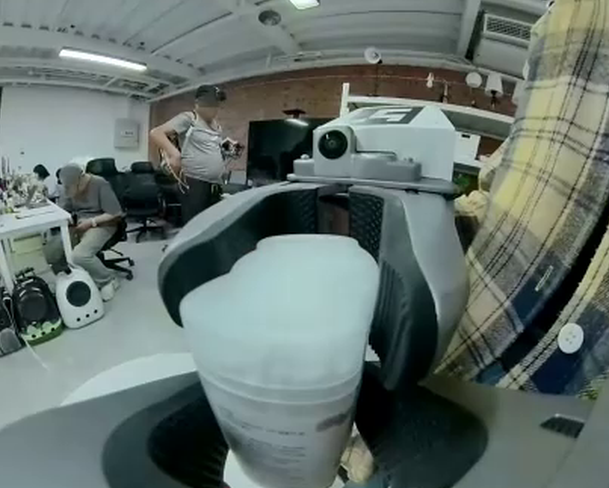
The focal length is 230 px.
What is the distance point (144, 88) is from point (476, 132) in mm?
5519

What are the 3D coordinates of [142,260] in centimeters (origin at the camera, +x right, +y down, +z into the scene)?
(-183.4, 17.4, 224.8)

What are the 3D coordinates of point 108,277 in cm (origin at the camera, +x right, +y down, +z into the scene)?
(-159.2, 25.5, 148.2)

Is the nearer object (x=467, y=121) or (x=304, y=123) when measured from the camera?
(x=467, y=121)

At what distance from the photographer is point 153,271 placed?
207.1 cm

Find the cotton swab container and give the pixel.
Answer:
(274, 432)

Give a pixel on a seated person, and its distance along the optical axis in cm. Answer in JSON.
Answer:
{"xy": [83, 207], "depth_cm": 138.0}

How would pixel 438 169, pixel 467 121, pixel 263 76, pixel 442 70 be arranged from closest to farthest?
pixel 438 169 < pixel 467 121 < pixel 442 70 < pixel 263 76

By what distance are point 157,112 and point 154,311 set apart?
448.3 cm

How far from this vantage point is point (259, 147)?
8.438ft

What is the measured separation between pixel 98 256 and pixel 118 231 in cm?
31.3

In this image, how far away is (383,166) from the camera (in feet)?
0.389

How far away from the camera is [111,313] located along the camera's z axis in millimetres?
1344

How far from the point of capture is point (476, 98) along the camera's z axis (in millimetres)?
1732

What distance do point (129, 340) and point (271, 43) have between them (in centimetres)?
369.1

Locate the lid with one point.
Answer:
(281, 301)

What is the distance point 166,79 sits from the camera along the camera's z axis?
3.283 metres

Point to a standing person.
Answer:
[203,141]

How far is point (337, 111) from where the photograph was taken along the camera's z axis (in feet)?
8.293

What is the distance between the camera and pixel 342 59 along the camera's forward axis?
2.302 metres

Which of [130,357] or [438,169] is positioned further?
[130,357]
